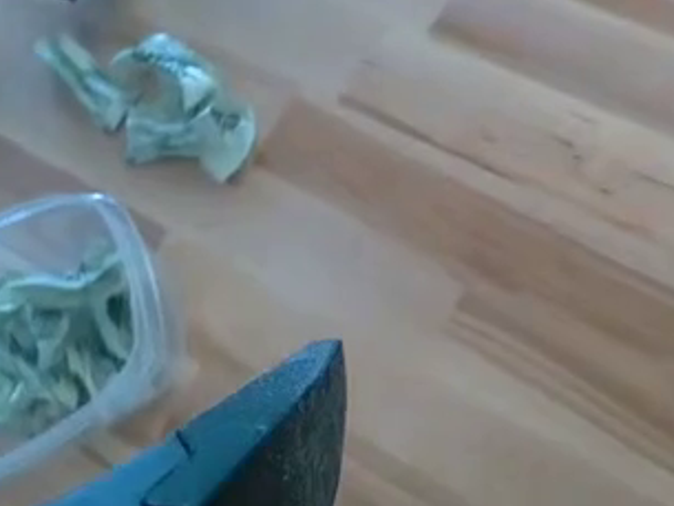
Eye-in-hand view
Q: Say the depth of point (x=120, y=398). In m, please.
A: In this image, the depth of point (x=120, y=398) is roughly 0.316 m.
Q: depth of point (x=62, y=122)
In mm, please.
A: From the lens, point (x=62, y=122) is about 385 mm away.
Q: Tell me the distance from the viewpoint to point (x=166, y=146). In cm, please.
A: Point (x=166, y=146) is at a depth of 34.9 cm.
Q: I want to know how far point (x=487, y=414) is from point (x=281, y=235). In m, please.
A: In the real scene, point (x=487, y=414) and point (x=281, y=235) are separated by 0.120 m, point to point.
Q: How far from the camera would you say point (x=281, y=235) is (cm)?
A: The depth of point (x=281, y=235) is 32.9 cm.
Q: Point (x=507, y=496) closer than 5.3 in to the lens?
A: No
